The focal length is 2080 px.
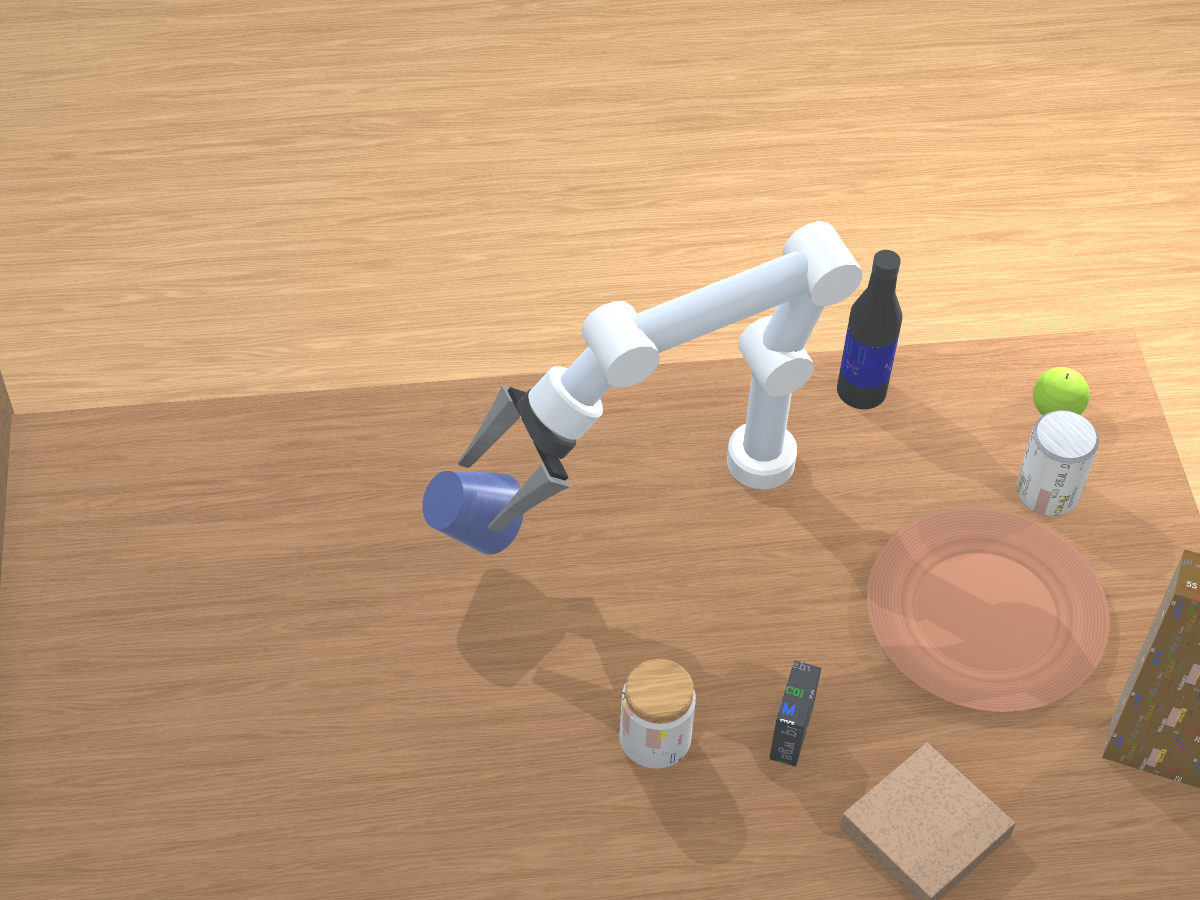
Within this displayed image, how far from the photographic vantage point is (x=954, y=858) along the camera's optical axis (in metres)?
2.092

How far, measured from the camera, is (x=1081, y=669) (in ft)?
7.386

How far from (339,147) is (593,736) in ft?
5.707

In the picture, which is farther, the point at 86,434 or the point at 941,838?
the point at 86,434

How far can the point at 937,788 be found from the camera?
2.139m

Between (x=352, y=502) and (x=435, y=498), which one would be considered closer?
(x=435, y=498)

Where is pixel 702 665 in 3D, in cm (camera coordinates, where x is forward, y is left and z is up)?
(225.9, -11.1, -23.4)

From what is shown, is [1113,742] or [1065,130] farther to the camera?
[1065,130]

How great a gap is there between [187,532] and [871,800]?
32.29 inches

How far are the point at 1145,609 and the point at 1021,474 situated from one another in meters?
0.206

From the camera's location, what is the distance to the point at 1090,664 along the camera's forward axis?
2.255 meters

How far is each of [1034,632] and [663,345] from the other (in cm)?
53.8

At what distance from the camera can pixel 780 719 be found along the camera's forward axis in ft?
6.970

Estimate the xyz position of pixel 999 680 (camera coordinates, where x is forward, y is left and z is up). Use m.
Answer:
(2.246, -0.431, -0.249)

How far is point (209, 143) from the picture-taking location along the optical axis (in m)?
3.659

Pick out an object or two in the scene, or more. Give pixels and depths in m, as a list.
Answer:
- cup [471,508]: 2.206 m
- plate [988,609]: 2.306 m

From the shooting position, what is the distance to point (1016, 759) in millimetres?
2198

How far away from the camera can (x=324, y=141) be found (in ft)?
12.036
